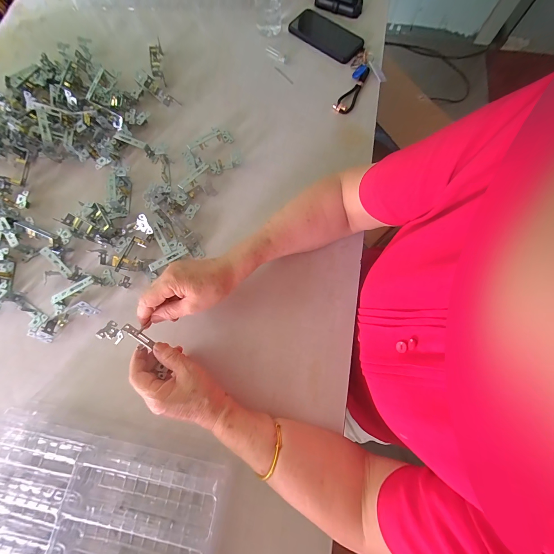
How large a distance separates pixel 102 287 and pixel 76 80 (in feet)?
1.519

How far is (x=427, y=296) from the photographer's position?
240 mm

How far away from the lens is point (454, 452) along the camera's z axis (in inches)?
8.19

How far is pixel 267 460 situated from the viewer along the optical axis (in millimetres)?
304

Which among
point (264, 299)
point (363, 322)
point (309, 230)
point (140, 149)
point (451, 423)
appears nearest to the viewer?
point (451, 423)

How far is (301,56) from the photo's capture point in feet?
1.811

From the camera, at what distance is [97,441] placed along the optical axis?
31.6cm

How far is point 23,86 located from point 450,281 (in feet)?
2.725

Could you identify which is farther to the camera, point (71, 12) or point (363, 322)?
point (71, 12)

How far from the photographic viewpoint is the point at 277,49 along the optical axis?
54.6cm

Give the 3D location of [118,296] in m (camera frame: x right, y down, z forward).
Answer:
(-0.273, 0.033, 0.425)

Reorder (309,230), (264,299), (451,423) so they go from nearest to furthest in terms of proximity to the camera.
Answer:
(451,423), (309,230), (264,299)

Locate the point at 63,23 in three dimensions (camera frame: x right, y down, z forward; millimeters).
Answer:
(-490, -581, 565)

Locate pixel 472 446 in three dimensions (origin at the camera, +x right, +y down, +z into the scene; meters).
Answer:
(0.158, 0.137, 0.199)

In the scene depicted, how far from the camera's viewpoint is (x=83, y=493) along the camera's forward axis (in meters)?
0.300

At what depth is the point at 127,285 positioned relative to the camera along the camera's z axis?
422 mm

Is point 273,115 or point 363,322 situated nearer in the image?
point 363,322

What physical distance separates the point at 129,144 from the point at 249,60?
1.063 ft

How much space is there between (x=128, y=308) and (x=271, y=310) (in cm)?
24.5

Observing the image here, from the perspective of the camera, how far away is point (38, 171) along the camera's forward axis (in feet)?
1.569

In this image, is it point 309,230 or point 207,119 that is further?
point 207,119

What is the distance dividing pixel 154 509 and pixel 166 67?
0.783 m

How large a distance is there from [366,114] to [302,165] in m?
0.182
